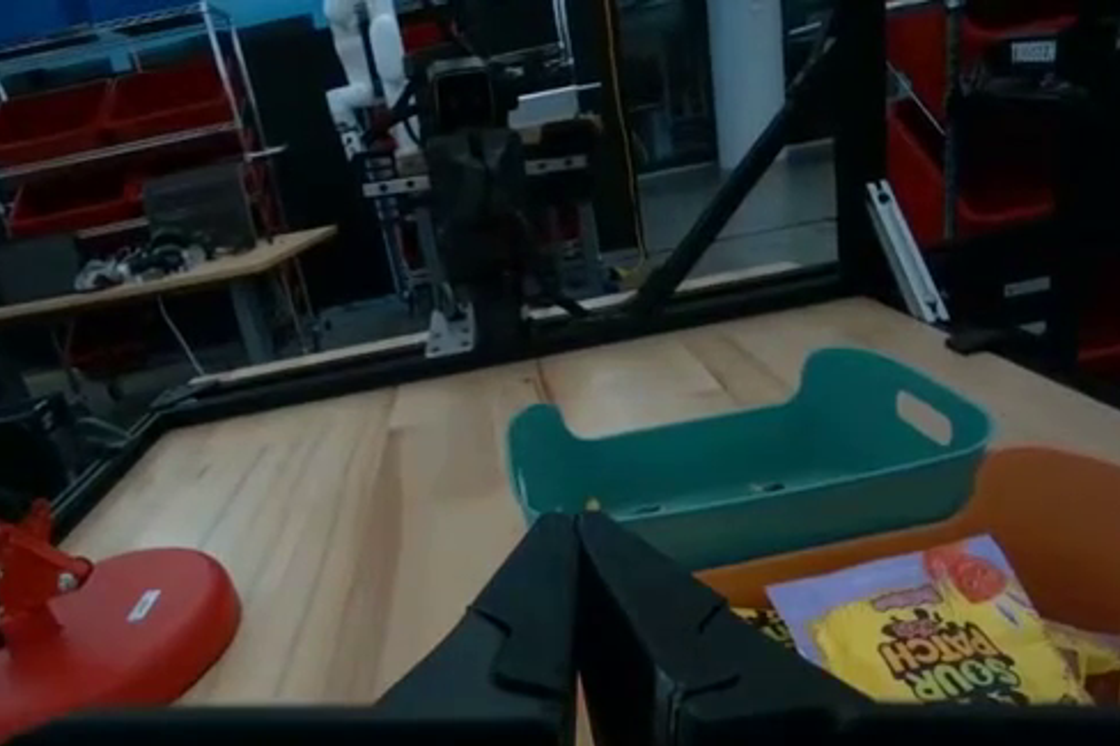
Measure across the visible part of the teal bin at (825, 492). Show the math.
True size ≈ 21.0 cm
Edges: (521, 506), (985, 417)
Apparent size = √((985 - 521)² + (506 - 417)²) = 472 px
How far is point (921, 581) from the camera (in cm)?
26.0
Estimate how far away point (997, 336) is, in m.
0.569
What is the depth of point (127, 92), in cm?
340.7
